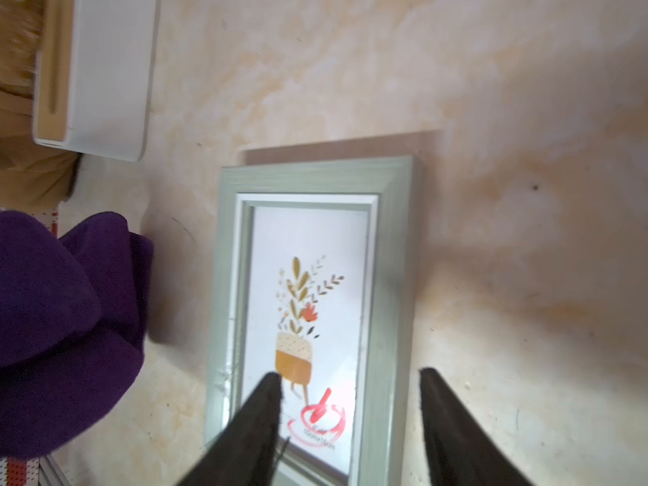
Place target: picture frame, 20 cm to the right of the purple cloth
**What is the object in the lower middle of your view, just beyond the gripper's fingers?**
It is a picture frame with a print of a plant in a pot.

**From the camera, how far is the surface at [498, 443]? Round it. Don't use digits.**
twelve centimetres

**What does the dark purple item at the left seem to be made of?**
It seems to be made of soft fabric.

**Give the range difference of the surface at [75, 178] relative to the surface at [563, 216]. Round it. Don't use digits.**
thirty-four centimetres

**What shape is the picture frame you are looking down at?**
Rectangular

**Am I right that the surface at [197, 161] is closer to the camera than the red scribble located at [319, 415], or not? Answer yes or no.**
no

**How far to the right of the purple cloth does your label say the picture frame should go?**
20 cm

